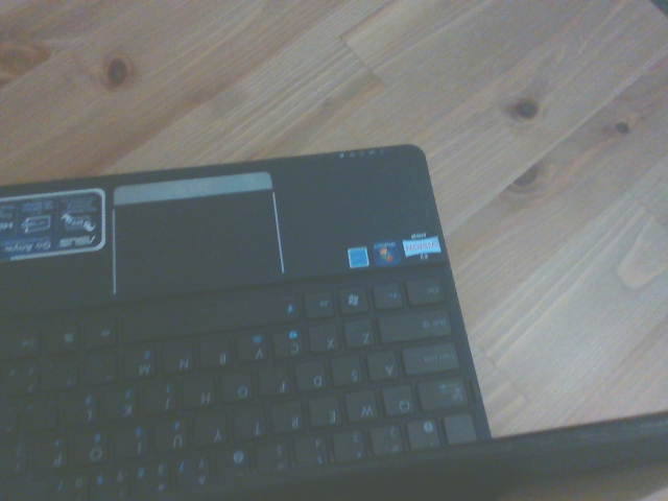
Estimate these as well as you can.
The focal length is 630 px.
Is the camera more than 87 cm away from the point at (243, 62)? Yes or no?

No

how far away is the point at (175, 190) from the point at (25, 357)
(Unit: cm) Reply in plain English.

About 11.1 cm.

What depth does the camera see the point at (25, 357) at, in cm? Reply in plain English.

30.8 cm from the camera.

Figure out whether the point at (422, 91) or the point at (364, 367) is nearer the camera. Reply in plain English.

The closer one is the point at (364, 367).

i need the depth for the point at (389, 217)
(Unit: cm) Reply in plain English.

Approximately 34.4 cm.

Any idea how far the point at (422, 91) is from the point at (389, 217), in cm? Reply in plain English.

Best guess: 8.9 cm.

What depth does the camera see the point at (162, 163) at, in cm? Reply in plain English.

The point at (162, 163) sits about 35.5 cm away.

